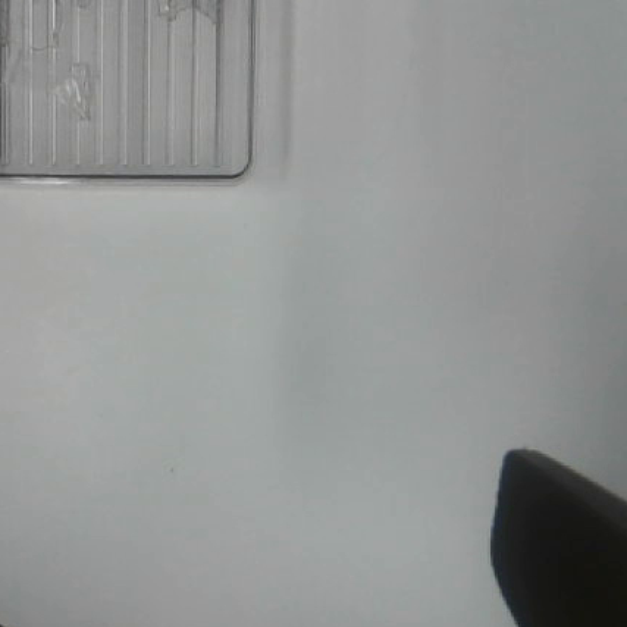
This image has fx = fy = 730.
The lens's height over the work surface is 13.3in.
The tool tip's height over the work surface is 8.6in.
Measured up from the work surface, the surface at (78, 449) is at 0.0in.
